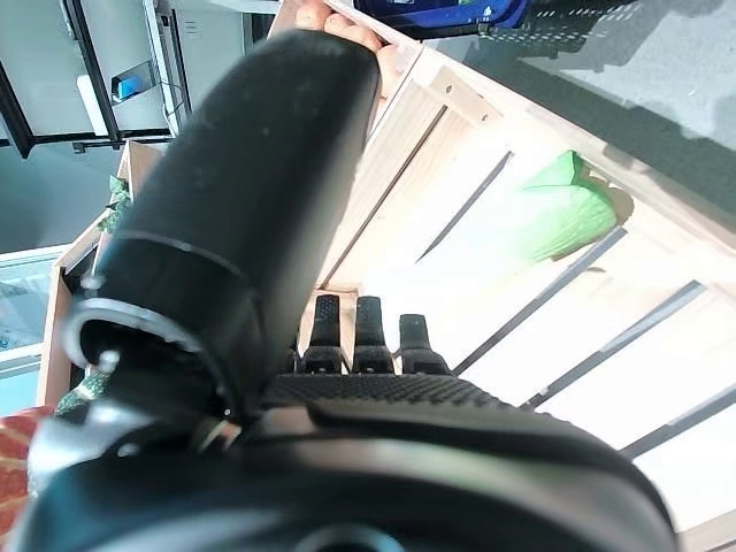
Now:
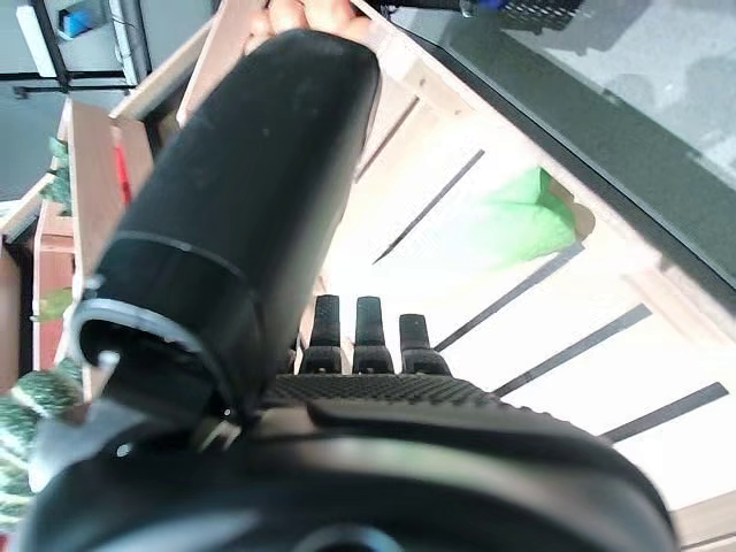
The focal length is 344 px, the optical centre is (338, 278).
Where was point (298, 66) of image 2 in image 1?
on the gripper
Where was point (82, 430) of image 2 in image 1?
on the gripper
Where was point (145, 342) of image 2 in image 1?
on the gripper
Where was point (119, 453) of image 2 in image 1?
on the gripper
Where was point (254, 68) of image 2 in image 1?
on the gripper
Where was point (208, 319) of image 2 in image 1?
on the gripper
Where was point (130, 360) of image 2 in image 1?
on the gripper
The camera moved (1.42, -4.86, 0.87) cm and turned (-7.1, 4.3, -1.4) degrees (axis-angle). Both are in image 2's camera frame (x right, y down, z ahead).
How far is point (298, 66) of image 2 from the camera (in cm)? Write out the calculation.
Same point in image 1: it moves with the camera, so can't triangulate
Depth ≈ 6.8 cm
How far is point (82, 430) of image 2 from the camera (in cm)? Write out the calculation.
Same point in image 1: it moves with the camera, so can't triangulate
Depth ≈ 5.2 cm
